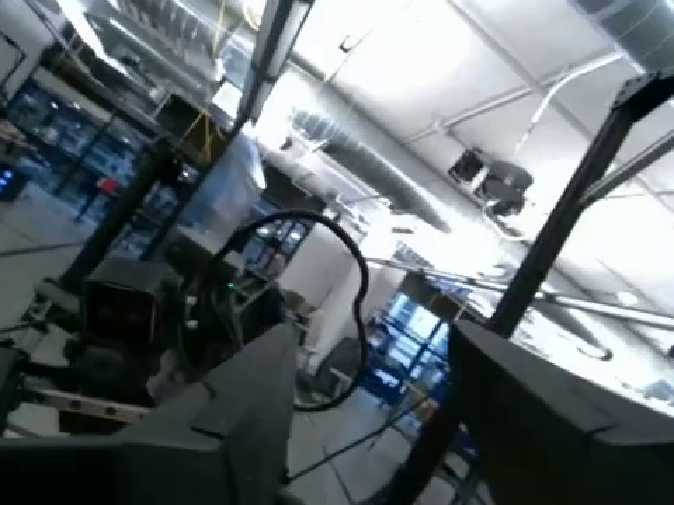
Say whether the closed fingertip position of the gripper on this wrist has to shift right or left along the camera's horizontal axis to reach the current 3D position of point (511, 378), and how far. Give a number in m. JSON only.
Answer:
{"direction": "right", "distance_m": 0.022}

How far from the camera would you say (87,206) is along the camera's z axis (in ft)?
16.016

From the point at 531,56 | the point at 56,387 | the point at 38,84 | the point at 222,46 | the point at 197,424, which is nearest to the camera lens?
the point at 197,424

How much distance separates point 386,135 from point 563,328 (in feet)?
9.113

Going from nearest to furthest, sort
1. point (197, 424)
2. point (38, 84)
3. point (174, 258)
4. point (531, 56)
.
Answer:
1. point (197, 424)
2. point (174, 258)
3. point (531, 56)
4. point (38, 84)

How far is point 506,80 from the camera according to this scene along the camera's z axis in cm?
305.4

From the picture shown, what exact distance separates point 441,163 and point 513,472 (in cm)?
459.8

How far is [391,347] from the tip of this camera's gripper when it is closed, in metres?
5.162

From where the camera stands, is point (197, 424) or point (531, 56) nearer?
point (197, 424)

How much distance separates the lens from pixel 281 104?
454.1 centimetres

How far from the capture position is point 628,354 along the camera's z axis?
475.5cm

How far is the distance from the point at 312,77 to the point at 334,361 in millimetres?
2657

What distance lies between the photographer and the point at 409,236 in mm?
5184

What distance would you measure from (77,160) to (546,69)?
14.955 ft

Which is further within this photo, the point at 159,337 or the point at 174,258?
the point at 174,258

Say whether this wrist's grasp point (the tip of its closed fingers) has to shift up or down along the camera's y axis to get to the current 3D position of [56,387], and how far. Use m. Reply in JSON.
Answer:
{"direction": "down", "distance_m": 0.061}

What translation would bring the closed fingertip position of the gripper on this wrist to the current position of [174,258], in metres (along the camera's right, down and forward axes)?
(-0.131, -0.015, 0.234)

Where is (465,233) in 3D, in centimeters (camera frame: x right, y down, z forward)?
(131.3, -19.3, 470.0)

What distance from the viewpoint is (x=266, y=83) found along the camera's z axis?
129.22 inches

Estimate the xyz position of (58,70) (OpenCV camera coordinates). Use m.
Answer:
(-2.927, -1.908, 4.684)

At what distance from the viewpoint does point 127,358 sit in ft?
0.917

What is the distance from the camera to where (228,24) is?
3.875 metres

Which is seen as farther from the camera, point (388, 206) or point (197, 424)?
point (388, 206)

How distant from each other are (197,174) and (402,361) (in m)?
4.413

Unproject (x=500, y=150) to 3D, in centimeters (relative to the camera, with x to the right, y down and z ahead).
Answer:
(133.7, -83.3, 376.0)

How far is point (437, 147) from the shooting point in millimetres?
4283

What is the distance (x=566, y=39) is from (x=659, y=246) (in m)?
2.017
